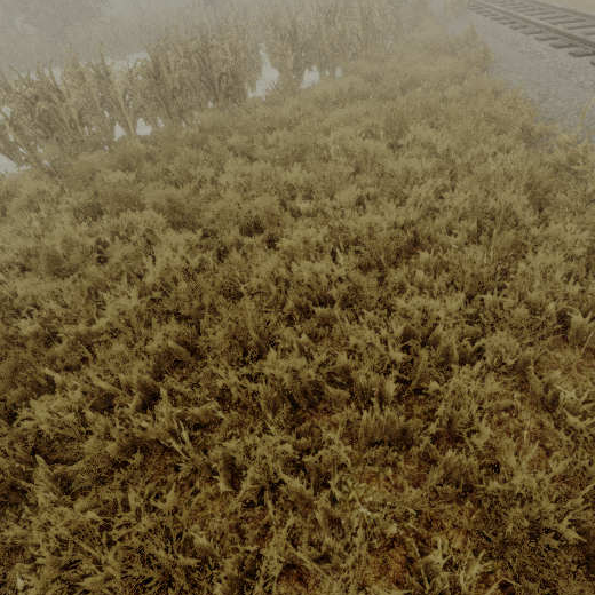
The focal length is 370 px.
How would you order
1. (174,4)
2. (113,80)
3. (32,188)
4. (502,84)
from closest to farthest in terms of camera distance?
(32,188) → (502,84) → (113,80) → (174,4)

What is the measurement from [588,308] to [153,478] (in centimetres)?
415

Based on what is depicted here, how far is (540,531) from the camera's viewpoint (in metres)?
2.14

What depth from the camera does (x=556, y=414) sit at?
9.00ft

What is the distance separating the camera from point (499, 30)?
36.8 feet

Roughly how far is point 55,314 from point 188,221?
7.13ft

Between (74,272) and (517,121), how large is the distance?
743 cm

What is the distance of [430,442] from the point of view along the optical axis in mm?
2869

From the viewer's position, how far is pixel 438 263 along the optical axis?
4.16 metres

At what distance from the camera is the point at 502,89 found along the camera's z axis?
795 cm

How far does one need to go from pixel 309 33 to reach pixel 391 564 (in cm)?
1472

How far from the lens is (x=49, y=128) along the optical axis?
8560mm

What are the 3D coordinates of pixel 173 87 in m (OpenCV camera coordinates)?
(-2.93, -5.02, 9.00)

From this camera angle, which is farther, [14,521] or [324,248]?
[324,248]

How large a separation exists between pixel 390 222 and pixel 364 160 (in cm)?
223

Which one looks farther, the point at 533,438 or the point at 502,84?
the point at 502,84

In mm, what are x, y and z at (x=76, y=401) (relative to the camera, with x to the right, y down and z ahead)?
(-1921, 907, 3329)

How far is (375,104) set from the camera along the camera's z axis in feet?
27.4

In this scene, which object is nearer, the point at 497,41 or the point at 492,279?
the point at 492,279

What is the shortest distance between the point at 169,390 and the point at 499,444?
2.96 meters

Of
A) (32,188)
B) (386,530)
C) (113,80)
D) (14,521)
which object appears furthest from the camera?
(113,80)

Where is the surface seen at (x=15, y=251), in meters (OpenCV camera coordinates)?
(-4.01, -0.66, 5.53)

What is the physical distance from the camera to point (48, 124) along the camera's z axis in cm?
852
